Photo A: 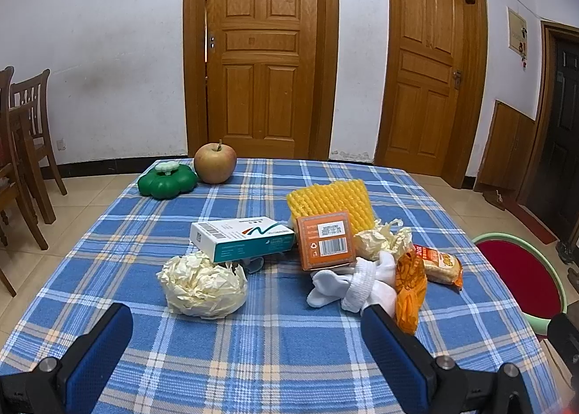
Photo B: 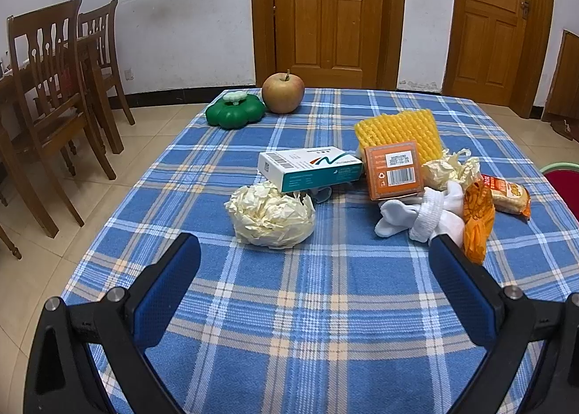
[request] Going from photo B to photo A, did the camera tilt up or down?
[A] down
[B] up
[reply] [B]
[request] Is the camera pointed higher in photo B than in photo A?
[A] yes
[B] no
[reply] [B]
